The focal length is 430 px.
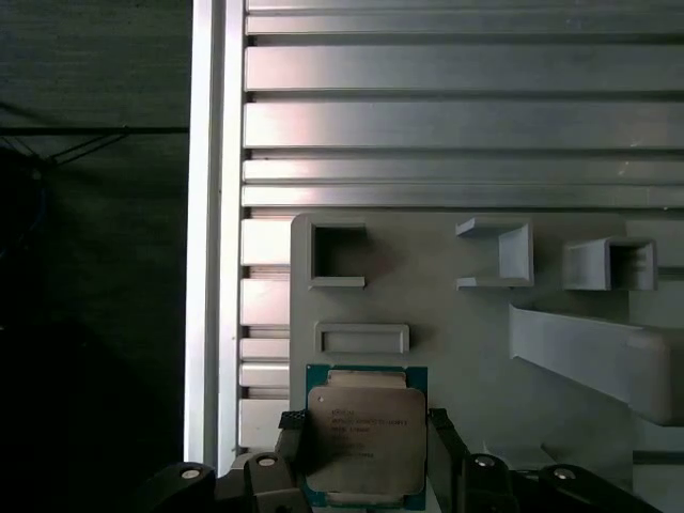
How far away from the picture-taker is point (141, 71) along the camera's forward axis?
46.41 inches

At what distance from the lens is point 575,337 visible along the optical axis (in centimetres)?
19.6

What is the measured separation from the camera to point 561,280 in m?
0.27

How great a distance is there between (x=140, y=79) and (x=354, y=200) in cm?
115.7

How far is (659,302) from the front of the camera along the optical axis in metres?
0.28

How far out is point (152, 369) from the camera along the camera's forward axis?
1.12 meters

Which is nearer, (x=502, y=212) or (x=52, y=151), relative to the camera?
(x=502, y=212)

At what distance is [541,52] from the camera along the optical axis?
285 mm

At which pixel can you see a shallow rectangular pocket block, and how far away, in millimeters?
(360, 339), 264 millimeters

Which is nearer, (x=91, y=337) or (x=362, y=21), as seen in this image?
(x=362, y=21)

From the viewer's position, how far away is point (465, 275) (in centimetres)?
27.3

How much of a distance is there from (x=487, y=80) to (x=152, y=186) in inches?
41.88

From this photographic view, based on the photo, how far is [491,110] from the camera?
28.4 cm

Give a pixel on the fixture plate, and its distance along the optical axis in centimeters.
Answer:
(449,321), 27.2 centimeters

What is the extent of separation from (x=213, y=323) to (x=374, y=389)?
0.17 meters

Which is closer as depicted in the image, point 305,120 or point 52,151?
point 305,120

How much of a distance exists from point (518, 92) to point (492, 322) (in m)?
0.16

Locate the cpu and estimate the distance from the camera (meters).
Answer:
(366, 438), 0.151 meters

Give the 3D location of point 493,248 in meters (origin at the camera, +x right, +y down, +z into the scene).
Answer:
(0.099, -0.008, 0.274)

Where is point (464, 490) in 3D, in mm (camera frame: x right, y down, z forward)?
(29, 54, 99)
